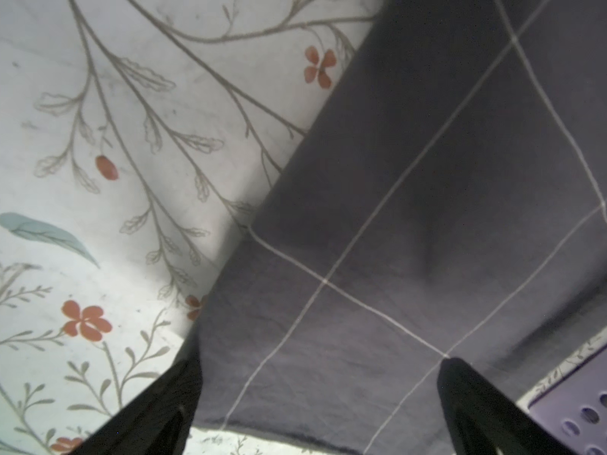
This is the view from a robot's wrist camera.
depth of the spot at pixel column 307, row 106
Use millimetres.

It's about 91 mm away.

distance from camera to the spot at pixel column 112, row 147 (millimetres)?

About 88 mm.

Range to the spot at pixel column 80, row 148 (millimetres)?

87 mm or so.

